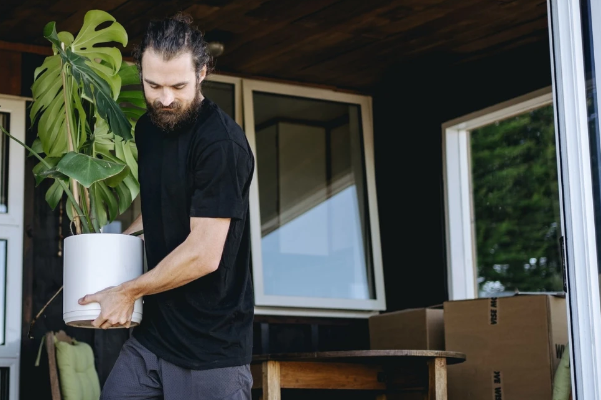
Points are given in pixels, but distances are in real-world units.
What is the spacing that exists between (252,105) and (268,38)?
2.13ft

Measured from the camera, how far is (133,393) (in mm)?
2860

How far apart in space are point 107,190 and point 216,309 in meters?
1.11

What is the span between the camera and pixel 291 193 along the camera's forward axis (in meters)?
6.20

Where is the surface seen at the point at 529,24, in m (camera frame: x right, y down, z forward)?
(1.13, -0.87, 5.52)

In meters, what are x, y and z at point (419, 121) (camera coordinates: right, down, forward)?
(0.68, -0.45, 6.34)

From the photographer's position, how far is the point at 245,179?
291cm

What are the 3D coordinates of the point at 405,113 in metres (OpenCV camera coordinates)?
(0.60, -0.50, 6.40)

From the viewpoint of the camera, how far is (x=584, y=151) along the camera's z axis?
12.4 feet

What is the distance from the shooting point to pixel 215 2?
200 inches

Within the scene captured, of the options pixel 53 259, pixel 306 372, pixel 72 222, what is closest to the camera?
pixel 72 222

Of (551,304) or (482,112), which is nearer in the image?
(551,304)

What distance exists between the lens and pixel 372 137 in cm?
653

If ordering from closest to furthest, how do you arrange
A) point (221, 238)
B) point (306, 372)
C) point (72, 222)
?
point (221, 238)
point (72, 222)
point (306, 372)

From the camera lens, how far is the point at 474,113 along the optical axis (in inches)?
238

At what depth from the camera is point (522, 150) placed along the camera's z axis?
17281 mm

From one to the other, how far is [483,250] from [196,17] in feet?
41.3

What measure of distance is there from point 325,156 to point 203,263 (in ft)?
11.9

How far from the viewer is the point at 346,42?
5.72 metres

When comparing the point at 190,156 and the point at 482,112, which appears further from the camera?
the point at 482,112

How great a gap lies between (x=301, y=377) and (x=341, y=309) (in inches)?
65.2

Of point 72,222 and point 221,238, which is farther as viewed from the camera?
point 72,222

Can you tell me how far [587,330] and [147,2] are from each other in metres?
2.55
